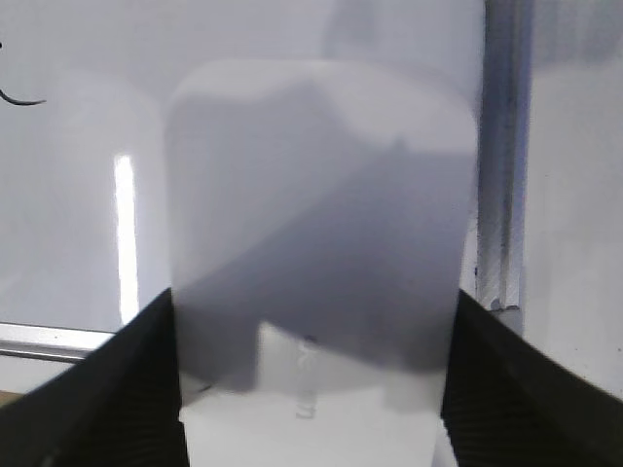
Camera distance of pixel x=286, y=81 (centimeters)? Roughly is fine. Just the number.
9

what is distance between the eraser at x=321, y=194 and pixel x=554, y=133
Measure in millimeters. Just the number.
151

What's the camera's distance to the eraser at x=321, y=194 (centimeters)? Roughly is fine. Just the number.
10

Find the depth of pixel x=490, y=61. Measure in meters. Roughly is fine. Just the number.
0.20

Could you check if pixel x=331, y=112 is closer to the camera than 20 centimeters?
yes

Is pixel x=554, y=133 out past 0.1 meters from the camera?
yes

